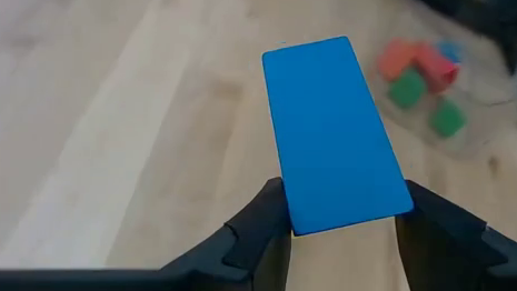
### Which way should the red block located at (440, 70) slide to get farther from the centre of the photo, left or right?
right

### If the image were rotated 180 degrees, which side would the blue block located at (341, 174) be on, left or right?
left

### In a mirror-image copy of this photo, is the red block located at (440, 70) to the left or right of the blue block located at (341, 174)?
left

